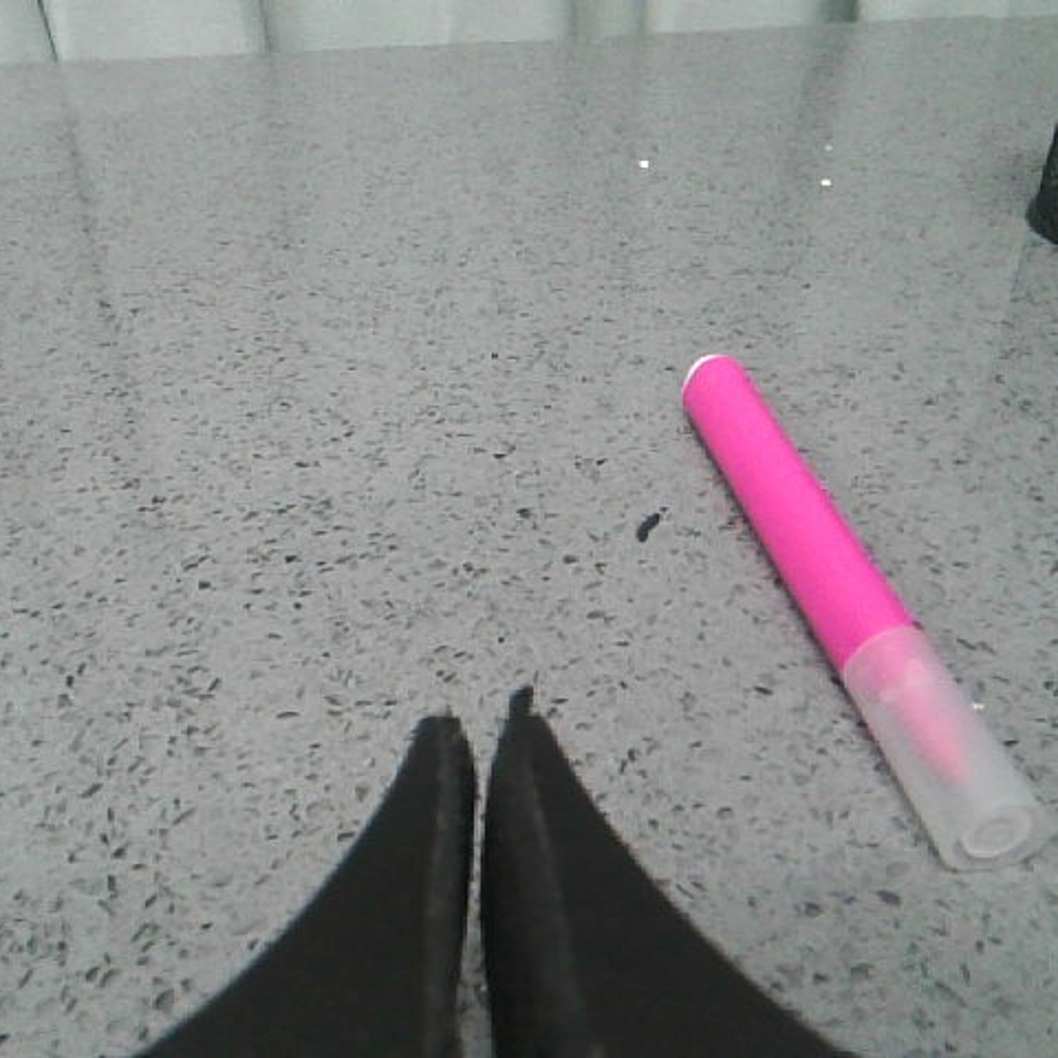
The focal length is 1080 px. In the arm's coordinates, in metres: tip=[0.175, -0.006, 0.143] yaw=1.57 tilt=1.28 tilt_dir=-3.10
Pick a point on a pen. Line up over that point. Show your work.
Pen: pixel (849, 591)
Going straight down, the gripper lands at: (504, 998)
Gap right in the picture ≈ 0.060 m
Gap up in the picture ≈ 0.063 m
Picture right, in the arm's axes = (cos(yaw), sin(yaw)) = (cos(1.57), sin(1.57)) = (0.001, 1.000)
Picture up, in the arm's axes = (-sin(yaw), cos(yaw)) = (-1.000, 0.001)
Move = gap right × picture right + gap up × picture up = 0.060 × (0.001, 1.000) + 0.063 × (-1.000, 0.001) = (-0.063, 0.060) m
Target = tip + move = (0.175, -0.006) + (-0.063, 0.060) = (0.112, 0.054) m
Length of the move = √((-0.063)² + 0.060²) = 0.087 m
Already lined up (within 0.02 m)? 0.087 ≥ 0.02, so no
